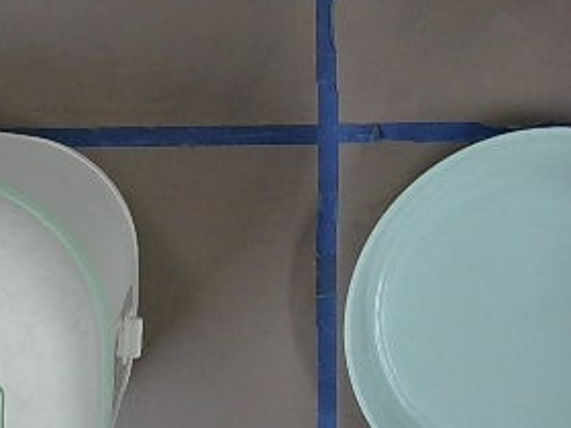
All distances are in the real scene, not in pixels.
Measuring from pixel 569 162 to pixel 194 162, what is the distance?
0.185 m

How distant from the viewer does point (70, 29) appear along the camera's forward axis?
45.9cm

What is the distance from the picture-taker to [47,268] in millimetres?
310

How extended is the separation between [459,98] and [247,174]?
0.369 feet

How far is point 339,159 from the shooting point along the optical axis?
1.560ft

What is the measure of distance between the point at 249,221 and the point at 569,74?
0.577ft

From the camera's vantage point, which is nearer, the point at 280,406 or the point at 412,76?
the point at 412,76

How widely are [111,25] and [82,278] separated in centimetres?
17.7

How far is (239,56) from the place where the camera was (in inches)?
18.23

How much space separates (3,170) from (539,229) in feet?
0.872

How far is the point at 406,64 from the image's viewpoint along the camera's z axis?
1.527ft

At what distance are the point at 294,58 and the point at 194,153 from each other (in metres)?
0.070

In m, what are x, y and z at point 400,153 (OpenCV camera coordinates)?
(0.058, -0.030, 0.475)

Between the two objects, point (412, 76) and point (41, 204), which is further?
point (412, 76)

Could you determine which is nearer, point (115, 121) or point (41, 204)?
point (41, 204)

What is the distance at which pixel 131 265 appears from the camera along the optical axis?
1.449 ft

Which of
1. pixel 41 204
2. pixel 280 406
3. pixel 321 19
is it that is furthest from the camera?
pixel 280 406

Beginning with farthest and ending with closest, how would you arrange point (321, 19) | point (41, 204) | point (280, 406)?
point (280, 406) > point (321, 19) > point (41, 204)

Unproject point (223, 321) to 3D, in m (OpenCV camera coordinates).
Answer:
(-0.032, 0.055, 0.493)

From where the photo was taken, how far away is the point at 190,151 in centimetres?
47.3

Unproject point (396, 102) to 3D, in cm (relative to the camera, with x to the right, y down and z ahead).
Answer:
(5.5, -5.6, 47.0)

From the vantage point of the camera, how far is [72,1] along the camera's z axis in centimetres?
45.6

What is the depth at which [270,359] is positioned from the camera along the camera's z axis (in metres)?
0.498
